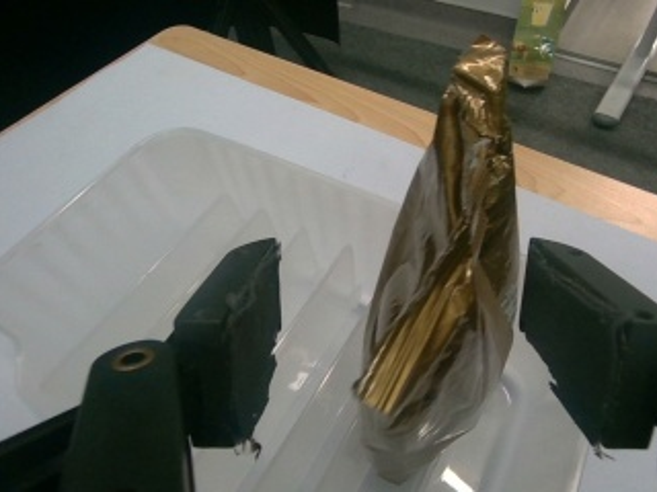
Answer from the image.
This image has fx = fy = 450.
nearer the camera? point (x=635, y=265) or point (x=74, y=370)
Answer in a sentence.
Point (x=635, y=265) and point (x=74, y=370) differ in depth, and the closer of them is point (x=74, y=370).
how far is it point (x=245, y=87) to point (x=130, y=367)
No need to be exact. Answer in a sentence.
Going straight from point (x=245, y=87) to point (x=130, y=367) covers 39 centimeters.
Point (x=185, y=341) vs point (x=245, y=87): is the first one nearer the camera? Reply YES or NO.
YES
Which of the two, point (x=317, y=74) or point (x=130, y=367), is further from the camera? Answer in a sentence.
Of point (x=317, y=74) and point (x=130, y=367), the camera is farther from point (x=317, y=74).
